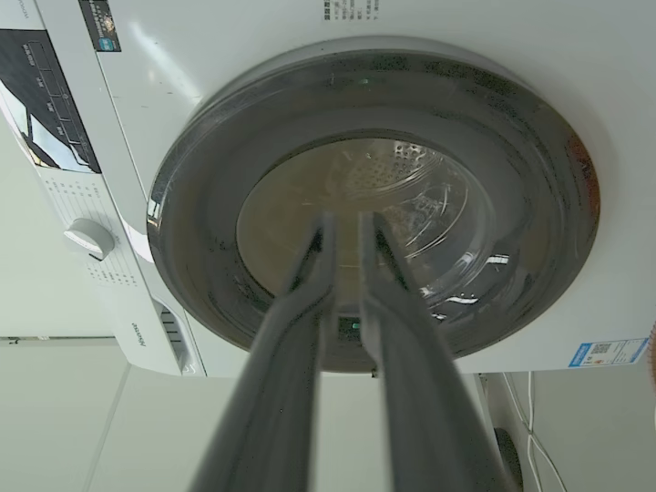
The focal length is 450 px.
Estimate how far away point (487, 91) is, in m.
0.37
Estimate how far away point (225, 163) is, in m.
0.42
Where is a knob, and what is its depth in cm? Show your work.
Pixel: (92, 239)
Edges: (73, 222), (108, 253)
Size in the image = √((108 − 73)² + (253 − 222)²) = 47 px
Actual size ≈ 5.2 cm
Depth = focal length × actual size ÷ size in the image = 450 × 5.2 ÷ 47 = 49.8 cm
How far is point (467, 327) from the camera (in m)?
0.61
